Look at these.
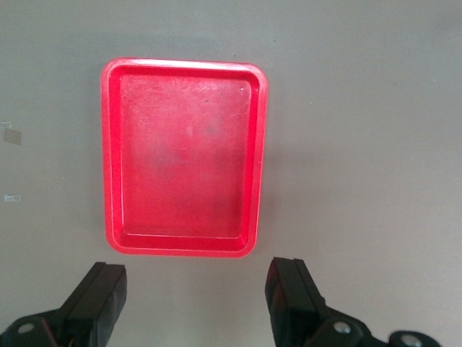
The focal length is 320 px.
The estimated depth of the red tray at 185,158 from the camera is 557 millimeters.
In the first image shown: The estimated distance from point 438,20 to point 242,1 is 320 millimeters.
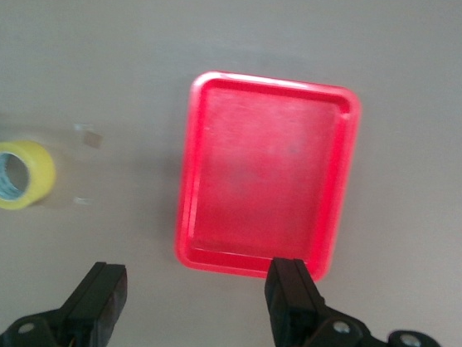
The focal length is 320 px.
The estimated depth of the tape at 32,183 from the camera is 504 millimeters.
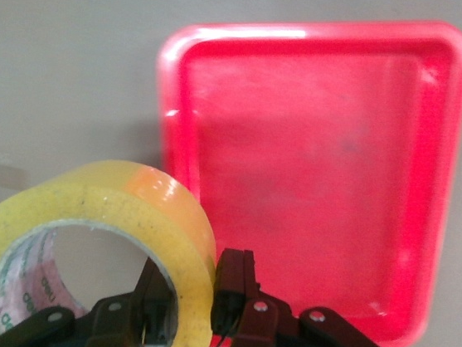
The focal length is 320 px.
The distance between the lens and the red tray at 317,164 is 325 millimeters.
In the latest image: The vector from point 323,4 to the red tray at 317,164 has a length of 148 millimeters.
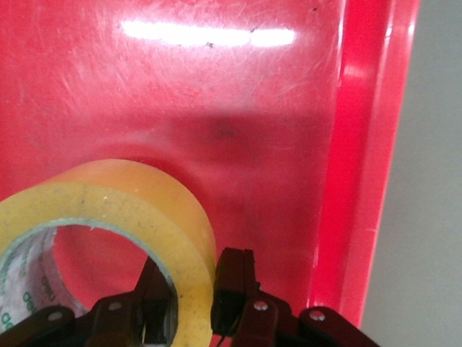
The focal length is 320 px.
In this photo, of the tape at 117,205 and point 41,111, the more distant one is point 41,111.
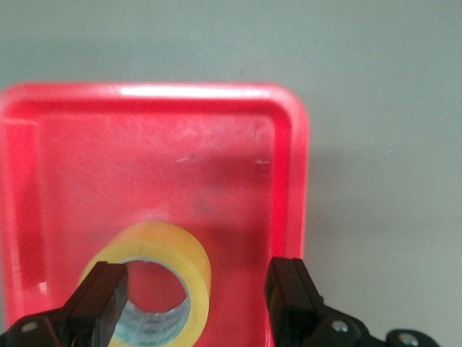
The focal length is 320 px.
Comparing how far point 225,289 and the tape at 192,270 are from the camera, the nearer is the tape at 192,270.
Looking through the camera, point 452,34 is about 274 millimeters away.
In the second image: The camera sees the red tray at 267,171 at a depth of 549 millimeters.
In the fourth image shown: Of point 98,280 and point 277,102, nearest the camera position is point 277,102.
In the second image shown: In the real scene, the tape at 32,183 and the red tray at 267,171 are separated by 385 millimeters, point to point.
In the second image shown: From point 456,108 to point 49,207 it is 714 millimeters.
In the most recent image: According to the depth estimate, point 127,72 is 276 millimeters from the camera.
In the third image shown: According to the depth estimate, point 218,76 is 297 millimeters from the camera.
